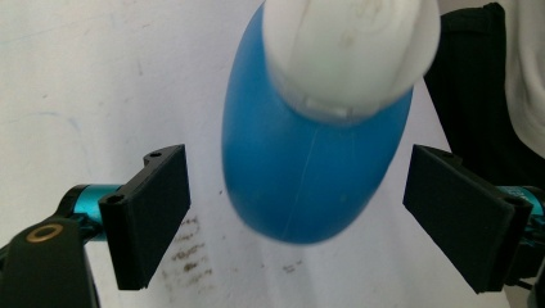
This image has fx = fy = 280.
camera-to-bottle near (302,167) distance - 11.4 centimetres.
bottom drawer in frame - No.
